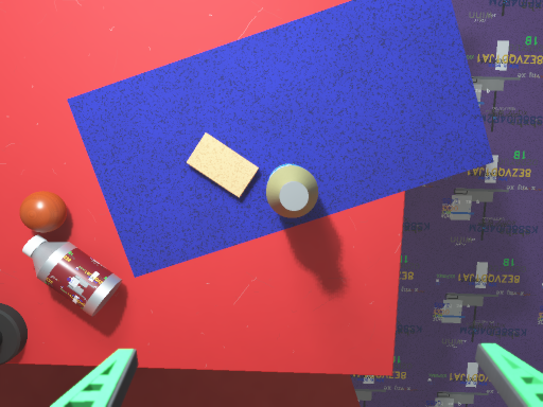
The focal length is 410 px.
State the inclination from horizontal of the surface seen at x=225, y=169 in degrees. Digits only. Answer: 0
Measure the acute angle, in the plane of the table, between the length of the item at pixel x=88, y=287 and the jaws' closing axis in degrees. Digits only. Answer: 38
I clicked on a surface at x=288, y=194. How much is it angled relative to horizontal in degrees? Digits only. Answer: 0
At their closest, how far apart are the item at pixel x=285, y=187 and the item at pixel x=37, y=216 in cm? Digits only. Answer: 28
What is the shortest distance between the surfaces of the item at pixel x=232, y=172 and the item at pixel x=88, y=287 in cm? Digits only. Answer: 19
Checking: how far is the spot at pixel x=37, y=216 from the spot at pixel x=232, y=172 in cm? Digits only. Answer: 26
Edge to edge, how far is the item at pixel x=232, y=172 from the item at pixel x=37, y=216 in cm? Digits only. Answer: 18
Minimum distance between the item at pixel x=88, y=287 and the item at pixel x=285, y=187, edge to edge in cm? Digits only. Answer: 24
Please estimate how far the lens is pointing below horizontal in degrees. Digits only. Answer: 83
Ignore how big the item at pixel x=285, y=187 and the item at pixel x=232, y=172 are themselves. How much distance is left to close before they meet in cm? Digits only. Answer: 2
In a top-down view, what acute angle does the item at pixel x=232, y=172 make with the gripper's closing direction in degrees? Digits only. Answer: 34
